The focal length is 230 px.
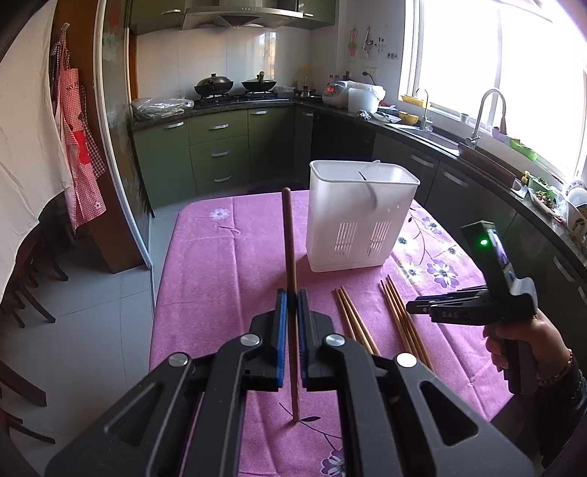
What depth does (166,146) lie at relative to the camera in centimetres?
138.0

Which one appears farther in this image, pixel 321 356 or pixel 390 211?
pixel 390 211

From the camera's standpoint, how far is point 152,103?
3.926ft

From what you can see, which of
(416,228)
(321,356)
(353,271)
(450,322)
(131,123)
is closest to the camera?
(321,356)

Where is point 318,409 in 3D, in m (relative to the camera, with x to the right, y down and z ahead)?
(0.028, 0.185, 0.195)

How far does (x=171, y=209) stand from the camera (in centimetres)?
170.6

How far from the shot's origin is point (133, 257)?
1165 millimetres

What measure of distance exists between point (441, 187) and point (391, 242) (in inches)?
29.04

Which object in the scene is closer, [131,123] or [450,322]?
[450,322]

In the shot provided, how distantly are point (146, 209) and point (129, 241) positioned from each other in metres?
0.523

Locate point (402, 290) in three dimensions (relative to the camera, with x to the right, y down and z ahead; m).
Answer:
(0.173, 0.082, 0.328)

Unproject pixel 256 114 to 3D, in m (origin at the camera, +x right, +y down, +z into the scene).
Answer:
(-0.285, -0.963, 1.572)

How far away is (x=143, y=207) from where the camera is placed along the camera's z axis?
1.420m

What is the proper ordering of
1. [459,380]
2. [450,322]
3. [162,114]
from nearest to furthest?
[450,322] < [459,380] < [162,114]

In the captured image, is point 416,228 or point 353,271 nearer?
point 353,271

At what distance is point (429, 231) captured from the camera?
1.488 feet

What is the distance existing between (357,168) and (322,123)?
1346 millimetres

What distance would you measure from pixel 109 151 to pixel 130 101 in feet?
2.722

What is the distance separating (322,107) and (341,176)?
139.2cm

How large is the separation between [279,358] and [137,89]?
225.7cm

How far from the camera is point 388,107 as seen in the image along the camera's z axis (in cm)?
123.4

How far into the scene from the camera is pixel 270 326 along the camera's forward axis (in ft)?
0.298

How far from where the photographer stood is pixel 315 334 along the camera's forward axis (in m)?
0.083
